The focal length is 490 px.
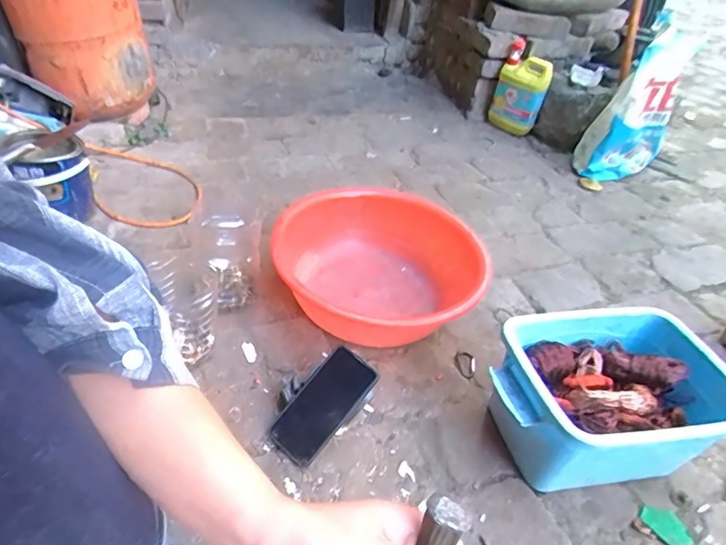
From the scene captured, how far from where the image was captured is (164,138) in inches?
51.84

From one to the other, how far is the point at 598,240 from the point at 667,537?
0.656 meters

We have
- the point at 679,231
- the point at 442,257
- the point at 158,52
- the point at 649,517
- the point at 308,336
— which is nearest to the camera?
the point at 649,517

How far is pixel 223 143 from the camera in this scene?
1.330 metres

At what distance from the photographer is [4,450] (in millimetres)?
213

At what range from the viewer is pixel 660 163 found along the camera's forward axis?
1.454 m

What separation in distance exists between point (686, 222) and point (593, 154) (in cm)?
27.3

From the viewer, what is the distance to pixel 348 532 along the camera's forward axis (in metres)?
0.277

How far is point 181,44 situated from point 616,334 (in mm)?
1579

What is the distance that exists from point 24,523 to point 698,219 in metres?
1.443

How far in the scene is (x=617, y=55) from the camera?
4.990 feet

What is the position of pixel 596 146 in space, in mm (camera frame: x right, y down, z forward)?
(600, -328, 1364)

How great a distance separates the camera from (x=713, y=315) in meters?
0.979

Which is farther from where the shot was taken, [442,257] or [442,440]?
[442,257]

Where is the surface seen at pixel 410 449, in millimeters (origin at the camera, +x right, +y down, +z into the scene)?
(64, 247, 701)

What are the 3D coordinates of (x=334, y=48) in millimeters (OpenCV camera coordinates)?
(-110, -824, 1808)

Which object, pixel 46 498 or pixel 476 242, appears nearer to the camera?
pixel 46 498

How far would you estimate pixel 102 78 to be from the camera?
3.936ft

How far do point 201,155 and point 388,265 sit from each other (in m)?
0.618

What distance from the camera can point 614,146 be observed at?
1338 mm

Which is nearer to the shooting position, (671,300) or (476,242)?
(476,242)

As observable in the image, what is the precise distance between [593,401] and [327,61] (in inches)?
60.64

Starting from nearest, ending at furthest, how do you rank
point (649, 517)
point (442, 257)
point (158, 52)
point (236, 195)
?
point (649, 517) → point (442, 257) → point (236, 195) → point (158, 52)
